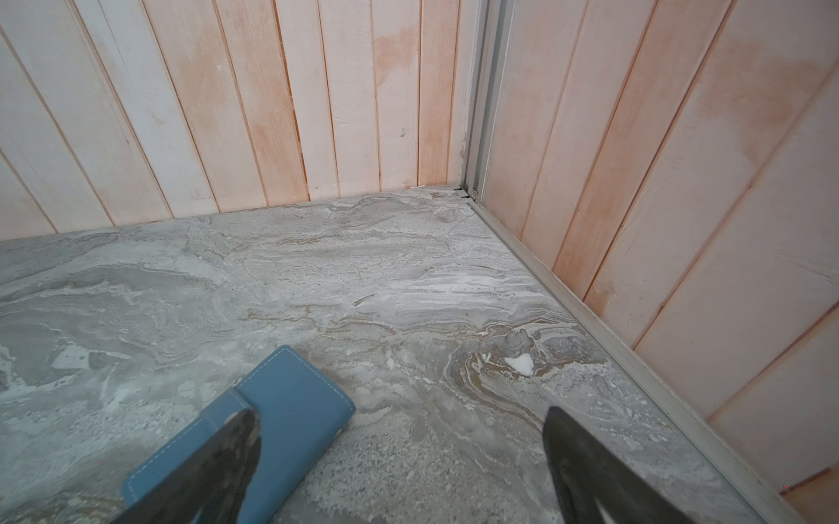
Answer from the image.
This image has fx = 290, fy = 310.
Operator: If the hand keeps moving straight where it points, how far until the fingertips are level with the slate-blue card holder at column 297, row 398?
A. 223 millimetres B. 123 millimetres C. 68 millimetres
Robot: C. 68 millimetres
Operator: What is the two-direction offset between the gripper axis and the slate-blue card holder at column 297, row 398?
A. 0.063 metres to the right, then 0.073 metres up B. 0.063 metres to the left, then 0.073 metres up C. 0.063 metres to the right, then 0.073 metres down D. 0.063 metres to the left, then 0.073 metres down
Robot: D. 0.063 metres to the left, then 0.073 metres down
